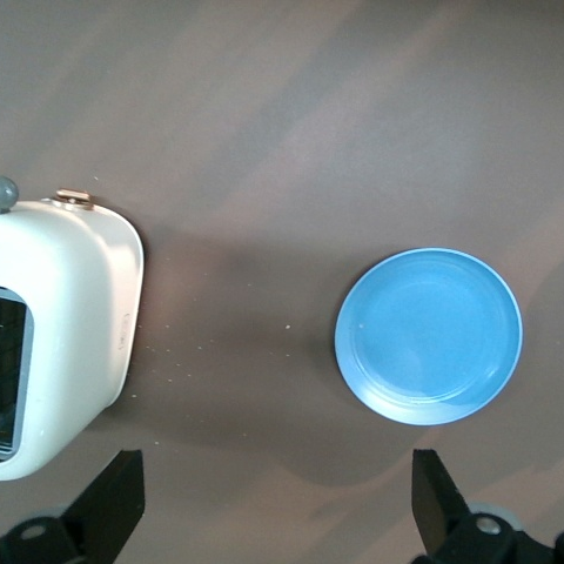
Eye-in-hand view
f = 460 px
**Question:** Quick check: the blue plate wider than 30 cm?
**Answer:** no

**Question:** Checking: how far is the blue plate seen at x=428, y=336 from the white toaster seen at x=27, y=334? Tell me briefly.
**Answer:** ~38.6 cm

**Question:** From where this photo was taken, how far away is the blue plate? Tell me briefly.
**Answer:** About 50.9 cm from the camera.

